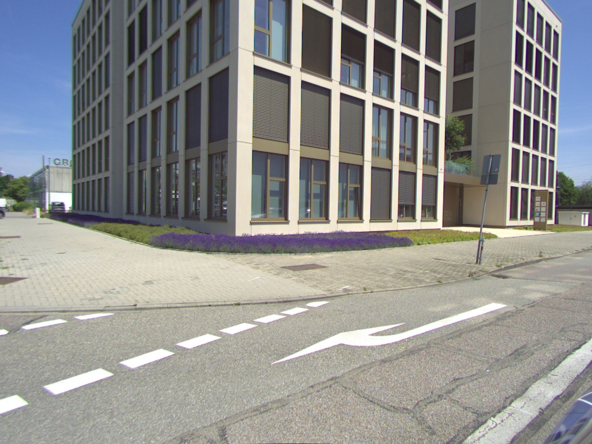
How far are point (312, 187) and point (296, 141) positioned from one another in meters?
2.41

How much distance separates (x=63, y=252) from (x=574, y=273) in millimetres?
15126

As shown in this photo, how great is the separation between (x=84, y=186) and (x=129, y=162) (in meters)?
15.8

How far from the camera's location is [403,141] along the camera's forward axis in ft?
76.4

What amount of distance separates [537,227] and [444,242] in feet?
68.0

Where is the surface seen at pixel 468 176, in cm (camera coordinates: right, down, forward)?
(1503, -384, 3209)

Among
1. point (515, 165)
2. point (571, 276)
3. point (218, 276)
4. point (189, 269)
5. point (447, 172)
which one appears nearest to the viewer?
point (218, 276)

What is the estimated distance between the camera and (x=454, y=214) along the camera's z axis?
1400 inches

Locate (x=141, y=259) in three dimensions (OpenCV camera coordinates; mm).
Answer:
(-4422, 1032, 10474)

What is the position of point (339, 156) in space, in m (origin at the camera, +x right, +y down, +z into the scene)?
(2.26, -3.29, 19.21)

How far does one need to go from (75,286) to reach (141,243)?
6630 millimetres

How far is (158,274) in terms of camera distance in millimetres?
8563

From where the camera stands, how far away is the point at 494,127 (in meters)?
34.6

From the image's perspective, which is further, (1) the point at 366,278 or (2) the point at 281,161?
(2) the point at 281,161

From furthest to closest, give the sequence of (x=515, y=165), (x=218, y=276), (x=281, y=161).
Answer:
(x=515, y=165) > (x=281, y=161) > (x=218, y=276)

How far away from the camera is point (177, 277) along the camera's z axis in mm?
8461

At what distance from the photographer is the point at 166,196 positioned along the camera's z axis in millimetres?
21730

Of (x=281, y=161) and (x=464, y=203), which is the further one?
(x=464, y=203)

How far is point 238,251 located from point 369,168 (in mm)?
11341

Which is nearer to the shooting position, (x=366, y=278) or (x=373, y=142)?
(x=366, y=278)

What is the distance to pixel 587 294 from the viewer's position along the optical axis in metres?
7.39

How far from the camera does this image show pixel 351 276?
907cm

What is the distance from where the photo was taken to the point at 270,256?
38.0ft
